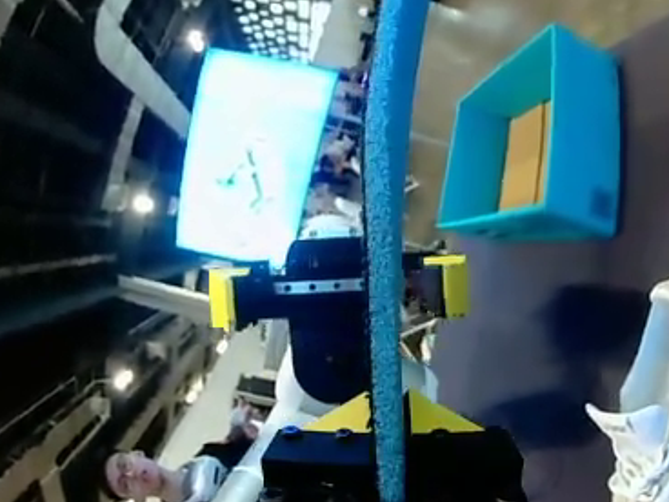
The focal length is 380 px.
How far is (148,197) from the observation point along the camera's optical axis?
6507 millimetres

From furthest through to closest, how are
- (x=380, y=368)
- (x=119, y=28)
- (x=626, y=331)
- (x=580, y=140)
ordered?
1. (x=119, y=28)
2. (x=580, y=140)
3. (x=626, y=331)
4. (x=380, y=368)

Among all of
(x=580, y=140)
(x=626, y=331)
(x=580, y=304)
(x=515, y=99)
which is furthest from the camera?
(x=515, y=99)

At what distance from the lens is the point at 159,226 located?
6.88 m

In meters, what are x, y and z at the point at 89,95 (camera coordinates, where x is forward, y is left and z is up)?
(4.574, 3.785, 2.272)

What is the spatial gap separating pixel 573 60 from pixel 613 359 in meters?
0.43

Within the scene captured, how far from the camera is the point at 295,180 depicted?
182.3 centimetres

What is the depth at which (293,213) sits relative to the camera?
6.217 ft

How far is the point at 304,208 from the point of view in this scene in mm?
1893

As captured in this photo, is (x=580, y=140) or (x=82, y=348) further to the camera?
(x=82, y=348)

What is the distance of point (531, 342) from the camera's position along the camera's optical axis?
58.6 centimetres

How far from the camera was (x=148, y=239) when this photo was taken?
6.72 meters

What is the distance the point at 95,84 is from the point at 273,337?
4.68 metres

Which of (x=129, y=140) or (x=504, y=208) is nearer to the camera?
(x=504, y=208)

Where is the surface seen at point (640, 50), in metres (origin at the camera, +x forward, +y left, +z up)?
(0.385, -0.454, 0.317)

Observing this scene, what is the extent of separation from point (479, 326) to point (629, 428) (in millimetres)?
582

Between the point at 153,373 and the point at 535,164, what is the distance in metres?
7.72

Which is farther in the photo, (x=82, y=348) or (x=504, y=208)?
(x=82, y=348)

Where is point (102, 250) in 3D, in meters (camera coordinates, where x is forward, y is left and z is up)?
(5.703, 4.000, 0.015)

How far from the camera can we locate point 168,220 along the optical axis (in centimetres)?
700.0

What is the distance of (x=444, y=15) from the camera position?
174.85 inches

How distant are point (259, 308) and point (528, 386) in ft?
1.77

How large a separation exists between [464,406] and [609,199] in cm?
55.3
